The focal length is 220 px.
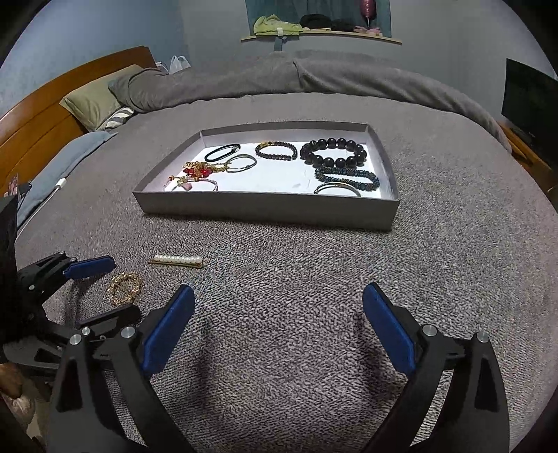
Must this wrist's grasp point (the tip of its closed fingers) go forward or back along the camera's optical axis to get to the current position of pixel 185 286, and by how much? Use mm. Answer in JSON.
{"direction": "back", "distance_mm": 21}

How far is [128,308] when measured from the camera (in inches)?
4.81

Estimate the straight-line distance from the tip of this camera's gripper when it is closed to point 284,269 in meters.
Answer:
0.036

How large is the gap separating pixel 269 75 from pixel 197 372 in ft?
2.698

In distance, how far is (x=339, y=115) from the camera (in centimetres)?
41.2

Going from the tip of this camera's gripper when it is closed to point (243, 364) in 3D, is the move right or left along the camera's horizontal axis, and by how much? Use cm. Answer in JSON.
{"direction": "left", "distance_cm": 2.2}

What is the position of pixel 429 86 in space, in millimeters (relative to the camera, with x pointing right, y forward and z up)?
(502, 447, 465)

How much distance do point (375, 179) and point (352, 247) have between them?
4.20 inches

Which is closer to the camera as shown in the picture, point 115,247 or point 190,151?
point 115,247

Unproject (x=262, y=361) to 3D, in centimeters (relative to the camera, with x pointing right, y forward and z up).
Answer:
(-0.9, 11.9, -8.6)

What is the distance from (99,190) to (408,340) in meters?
0.534

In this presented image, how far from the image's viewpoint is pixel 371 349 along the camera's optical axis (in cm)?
11.4

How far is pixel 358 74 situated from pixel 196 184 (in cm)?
63.2

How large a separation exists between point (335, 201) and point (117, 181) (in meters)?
0.430

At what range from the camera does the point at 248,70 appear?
26.04 inches

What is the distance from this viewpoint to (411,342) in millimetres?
61

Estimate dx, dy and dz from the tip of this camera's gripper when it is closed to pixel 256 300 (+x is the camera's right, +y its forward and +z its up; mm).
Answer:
(-15, 18, -15)

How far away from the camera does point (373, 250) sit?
0.539ft

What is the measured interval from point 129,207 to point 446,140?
1.939 ft

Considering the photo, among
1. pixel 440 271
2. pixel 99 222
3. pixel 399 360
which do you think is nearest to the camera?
pixel 399 360

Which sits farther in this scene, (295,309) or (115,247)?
(115,247)

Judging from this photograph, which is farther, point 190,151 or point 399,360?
point 190,151

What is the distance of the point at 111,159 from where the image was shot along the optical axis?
476 millimetres

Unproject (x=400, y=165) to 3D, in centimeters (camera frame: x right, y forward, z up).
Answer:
(17.0, 25.0, 8.6)

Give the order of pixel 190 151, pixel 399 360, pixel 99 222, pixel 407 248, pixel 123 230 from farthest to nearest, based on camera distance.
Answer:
pixel 190 151 > pixel 99 222 > pixel 123 230 > pixel 407 248 > pixel 399 360

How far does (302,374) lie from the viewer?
112 millimetres

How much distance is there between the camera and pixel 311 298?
144mm
